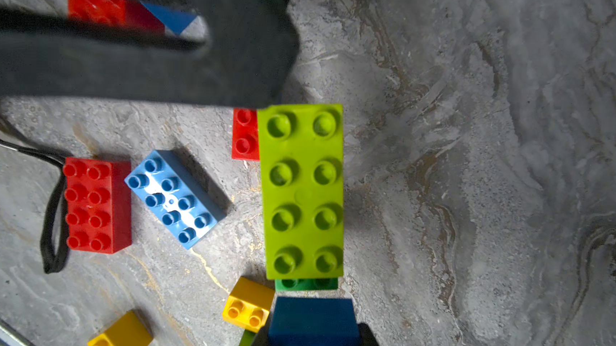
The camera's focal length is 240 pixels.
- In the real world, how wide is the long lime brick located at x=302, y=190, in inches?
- 1.2 in
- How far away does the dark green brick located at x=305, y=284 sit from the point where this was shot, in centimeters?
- Roughly 11.0 cm from the viewpoint.
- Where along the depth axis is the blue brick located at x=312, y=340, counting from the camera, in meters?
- About 0.082 m.
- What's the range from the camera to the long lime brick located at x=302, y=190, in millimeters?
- Looks like 94 mm.
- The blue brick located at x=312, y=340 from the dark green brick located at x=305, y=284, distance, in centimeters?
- The distance is about 2.9 cm.
